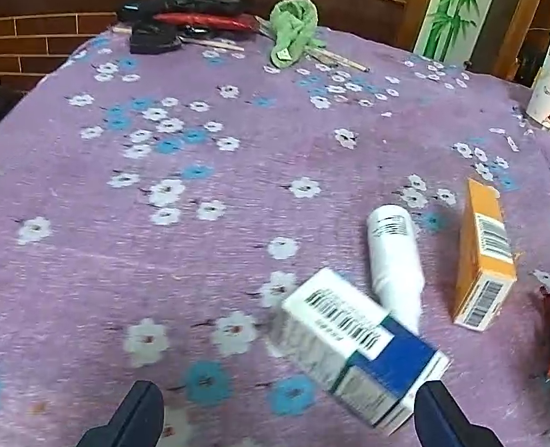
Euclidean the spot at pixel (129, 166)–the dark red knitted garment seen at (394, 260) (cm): not in view
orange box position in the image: (486, 255)
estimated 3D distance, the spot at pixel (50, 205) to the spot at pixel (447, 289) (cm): 27.2
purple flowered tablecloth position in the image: (93, 261)
